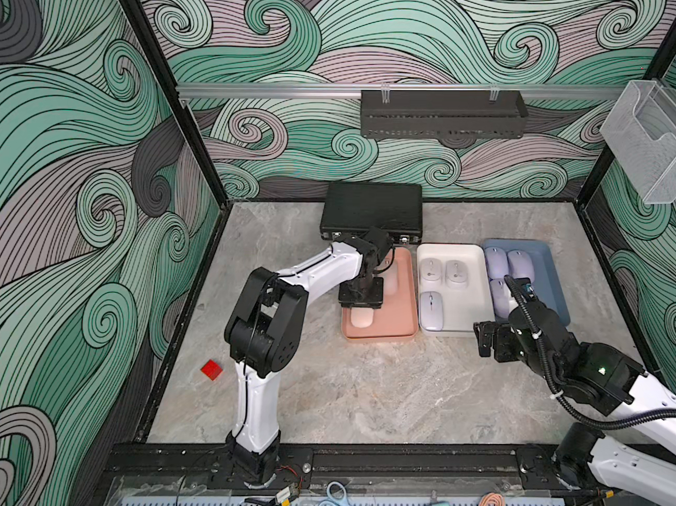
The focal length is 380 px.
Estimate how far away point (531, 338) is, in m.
0.529
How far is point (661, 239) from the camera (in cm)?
93.7
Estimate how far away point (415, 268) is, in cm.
101.1
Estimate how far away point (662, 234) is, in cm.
93.3
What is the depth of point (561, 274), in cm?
105.0
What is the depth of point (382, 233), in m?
0.812
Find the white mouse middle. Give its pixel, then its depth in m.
(431, 268), 1.037 m
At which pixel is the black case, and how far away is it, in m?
(401, 206), 1.130 m
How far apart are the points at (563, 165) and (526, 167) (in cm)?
11.6
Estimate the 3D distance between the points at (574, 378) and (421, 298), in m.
0.491
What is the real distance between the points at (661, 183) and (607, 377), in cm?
51.1
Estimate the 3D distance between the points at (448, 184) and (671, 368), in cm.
75.7
